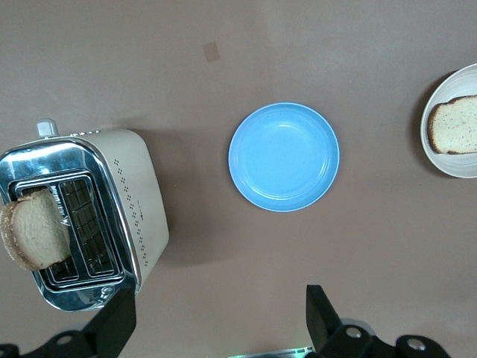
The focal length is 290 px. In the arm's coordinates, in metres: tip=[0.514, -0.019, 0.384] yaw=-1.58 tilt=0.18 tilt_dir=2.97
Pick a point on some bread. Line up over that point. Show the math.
Bread: at (35, 236)
Where the gripper would land: (241, 162)
Offset right in the image ≈ -0.261 m
Offset up in the image ≈ -0.055 m
Image right, in the arm's axes = (cos(yaw), sin(yaw)) = (cos(-1.58), sin(-1.58)) = (-0.009, -1.000)
Image up, in the arm's axes = (-sin(yaw), cos(yaw)) = (1.000, -0.009)
Move = offset right × image right + offset up × image up = -0.261 × (-0.009, -1.000) + (-0.055) × (1.000, -0.009) = (-0.053, 0.261) m
Target = tip + move = (0.514, -0.019) + (-0.053, 0.261) = (0.461, 0.242) m
Length of the move = √((-0.053)² + 0.261²) = 0.266 m
Already lined up (within 0.02 m)? 0.266 ≥ 0.02, so no
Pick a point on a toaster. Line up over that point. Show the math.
Toaster: at (98, 173)
Where the gripper would land: (241, 162)
Offset right in the image ≈ -0.178 m
Offset up in the image ≈ 0.021 m, ignoring height (the point only appears below the landing spot because of the viewpoint)
Image right, in the arm's axes = (cos(yaw), sin(yaw)) = (cos(-1.58), sin(-1.58)) = (-0.009, -1.000)
Image up, in the arm's axes = (-sin(yaw), cos(yaw)) = (1.000, -0.009)
Move = offset right × image right + offset up × image up = -0.178 × (-0.009, -1.000) + 0.021 × (1.000, -0.009) = (0.023, 0.178) m
Target = tip + move = (0.514, -0.019) + (0.023, 0.178) = (0.537, 0.159) m
Length of the move = √(0.023² + 0.178²) = 0.179 m
Already lined up (within 0.02 m)? 0.179 ≥ 0.02, so no
